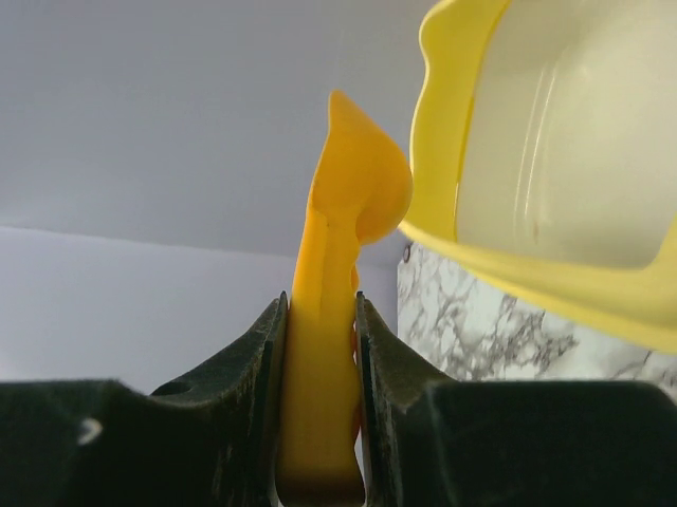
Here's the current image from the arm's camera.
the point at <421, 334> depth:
769 mm
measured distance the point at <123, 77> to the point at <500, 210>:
512 mm
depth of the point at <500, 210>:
480 mm
